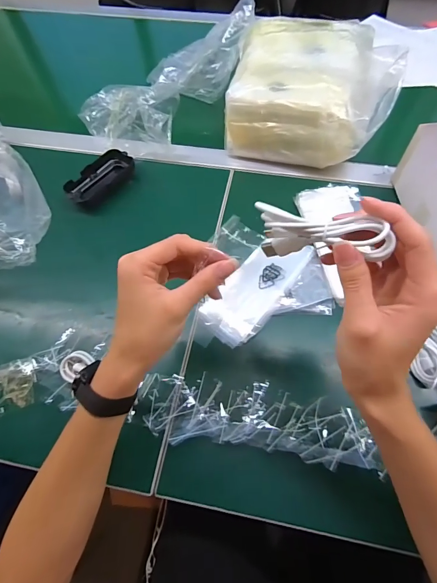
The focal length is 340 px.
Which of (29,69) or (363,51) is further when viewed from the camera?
(29,69)

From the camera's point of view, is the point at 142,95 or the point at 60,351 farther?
the point at 142,95

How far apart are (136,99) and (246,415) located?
1.558 ft

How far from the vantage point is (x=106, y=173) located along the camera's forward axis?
536 millimetres

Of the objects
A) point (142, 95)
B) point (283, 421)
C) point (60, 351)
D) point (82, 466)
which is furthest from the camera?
point (142, 95)

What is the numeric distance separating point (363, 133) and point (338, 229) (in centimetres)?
29.3

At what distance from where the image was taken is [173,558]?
44.7 centimetres

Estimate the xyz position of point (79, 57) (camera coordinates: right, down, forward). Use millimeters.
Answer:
(-875, -1485, 2089)

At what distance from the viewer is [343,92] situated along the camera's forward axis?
16.47 inches

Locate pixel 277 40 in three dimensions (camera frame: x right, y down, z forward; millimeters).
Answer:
(88, -373, 475)

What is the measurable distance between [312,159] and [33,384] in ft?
1.549

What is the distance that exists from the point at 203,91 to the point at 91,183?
0.275 m

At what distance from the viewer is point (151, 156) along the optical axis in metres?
0.541

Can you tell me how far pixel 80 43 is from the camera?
2.042 m

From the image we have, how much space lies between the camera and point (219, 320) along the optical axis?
413mm

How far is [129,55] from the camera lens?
6.974ft

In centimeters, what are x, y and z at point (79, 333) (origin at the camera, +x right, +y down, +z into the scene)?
(-17.0, 5.0, 42.5)

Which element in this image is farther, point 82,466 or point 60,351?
point 60,351

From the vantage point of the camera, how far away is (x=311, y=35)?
46.7cm

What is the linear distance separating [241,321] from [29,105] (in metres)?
2.283

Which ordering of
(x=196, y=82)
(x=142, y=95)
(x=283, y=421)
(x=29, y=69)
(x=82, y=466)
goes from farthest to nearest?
(x=29, y=69) > (x=196, y=82) > (x=142, y=95) > (x=283, y=421) > (x=82, y=466)

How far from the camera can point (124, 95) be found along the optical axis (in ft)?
1.723

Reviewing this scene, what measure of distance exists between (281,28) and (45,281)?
0.565 meters
